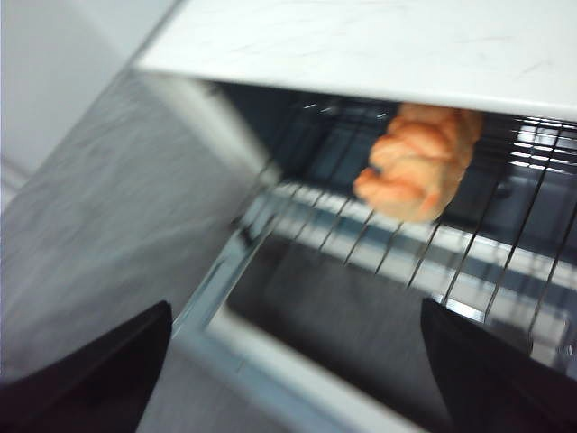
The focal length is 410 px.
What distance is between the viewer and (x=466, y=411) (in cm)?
9.6

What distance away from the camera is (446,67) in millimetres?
158

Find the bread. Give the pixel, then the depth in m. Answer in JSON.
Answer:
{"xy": [419, 172], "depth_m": 0.237}

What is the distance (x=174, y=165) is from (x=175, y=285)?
17.6 cm

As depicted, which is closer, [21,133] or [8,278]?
[8,278]

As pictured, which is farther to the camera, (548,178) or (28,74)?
(28,74)

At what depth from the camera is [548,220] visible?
11.41 inches

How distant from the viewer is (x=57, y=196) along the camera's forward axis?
60.8 centimetres

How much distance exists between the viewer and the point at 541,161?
0.310 metres

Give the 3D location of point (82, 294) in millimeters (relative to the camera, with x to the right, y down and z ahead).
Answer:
(-249, 93, 478)

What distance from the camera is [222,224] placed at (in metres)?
0.445

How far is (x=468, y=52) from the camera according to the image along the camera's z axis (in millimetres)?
157

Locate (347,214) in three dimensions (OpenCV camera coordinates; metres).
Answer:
(0.044, -0.001, 0.343)

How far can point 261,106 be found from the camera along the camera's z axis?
340 mm

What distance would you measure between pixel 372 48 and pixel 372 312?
21.5 cm

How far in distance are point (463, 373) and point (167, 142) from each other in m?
0.534

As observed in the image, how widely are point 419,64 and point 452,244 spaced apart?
0.160 m

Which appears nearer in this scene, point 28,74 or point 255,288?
point 255,288
